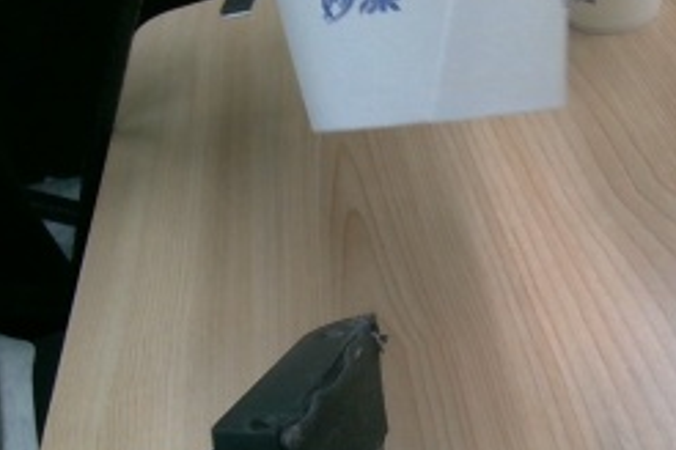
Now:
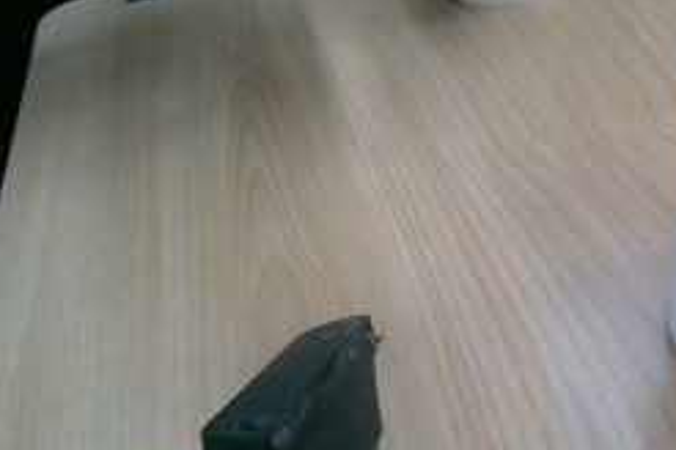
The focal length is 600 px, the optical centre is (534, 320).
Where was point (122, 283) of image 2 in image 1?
[211, 331]
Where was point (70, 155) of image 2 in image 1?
[161, 180]
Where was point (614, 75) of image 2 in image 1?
out of view
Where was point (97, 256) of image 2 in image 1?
[186, 297]
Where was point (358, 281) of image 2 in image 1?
[466, 348]
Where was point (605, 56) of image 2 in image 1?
out of view
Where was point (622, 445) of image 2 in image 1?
out of view
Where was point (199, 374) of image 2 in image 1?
hidden
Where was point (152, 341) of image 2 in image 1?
hidden
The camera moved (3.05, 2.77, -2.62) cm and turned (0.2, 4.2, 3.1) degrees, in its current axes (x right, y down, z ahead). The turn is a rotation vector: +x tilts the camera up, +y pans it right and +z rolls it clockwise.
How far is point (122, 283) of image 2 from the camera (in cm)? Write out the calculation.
Same point in image 1: (211, 331)
Lens distortion: small
Corrected for the turn = (211, 331) rotated by (-0.2, -4.2, -3.1) degrees = (153, 353)
Shift in y = 353 − 283 = 70 px
Pixels from centre = 353 − 320 = 33 px
Depth = (focal length × move down − pixels from centre × move ahead) / shift = (600 × 2.77 − 33 × (-2.62)) / 70 = (1662 − (-86.46)) / 70 = 1748.46 / 70 = 25.0 cm
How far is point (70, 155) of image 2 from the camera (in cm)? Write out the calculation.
Same point in image 1: (161, 180)
Lens distortion: small
Corrected for the turn = (161, 180) rotated by (-0.2, -4.2, -3.1) degrees = (90, 198)
Shift in y = 198 − 155 = 43 px
Pixels from centre = 198 − 320 = -122 px
Depth = (focal length × move down − pixels from centre × move ahead) / shift = (600 × 2.77 − (-122) × (-2.62)) / 43 = (1662 − 319.64) / 43 = 1342.36 / 43 = 31.2 cm
